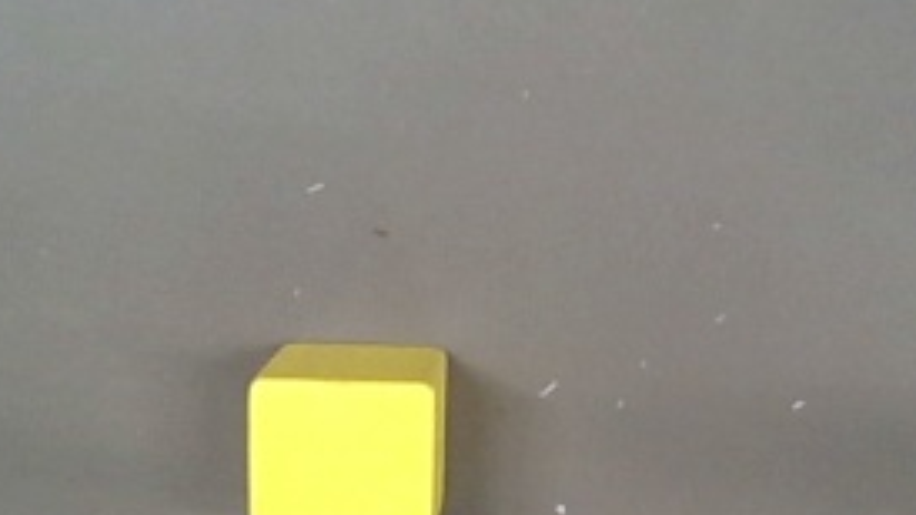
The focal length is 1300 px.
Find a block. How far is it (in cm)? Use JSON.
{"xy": [346, 456], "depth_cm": 34.5}
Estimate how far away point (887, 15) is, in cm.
36.0
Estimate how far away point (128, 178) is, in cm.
38.4
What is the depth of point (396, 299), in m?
0.386
